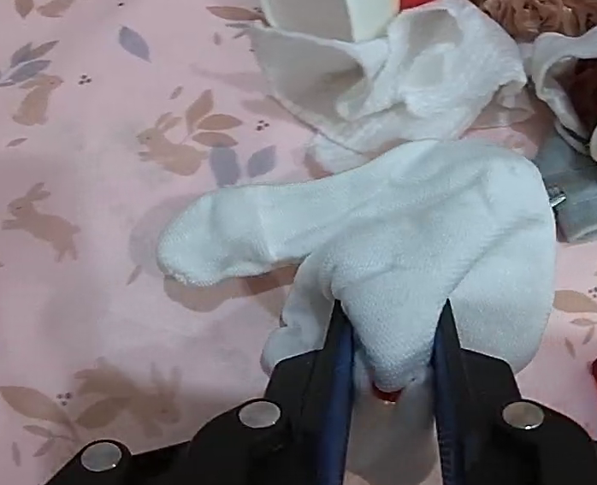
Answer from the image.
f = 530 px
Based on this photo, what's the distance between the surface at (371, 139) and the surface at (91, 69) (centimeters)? approx 10.5 centimeters
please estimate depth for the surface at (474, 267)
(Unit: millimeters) It's 117 millimeters away.
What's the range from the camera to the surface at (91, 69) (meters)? Close to 0.175 meters.
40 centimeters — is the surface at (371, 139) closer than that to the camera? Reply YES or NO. YES.
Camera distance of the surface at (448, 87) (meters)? Maybe 0.157 meters.
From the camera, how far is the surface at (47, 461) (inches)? About 4.7 inches.
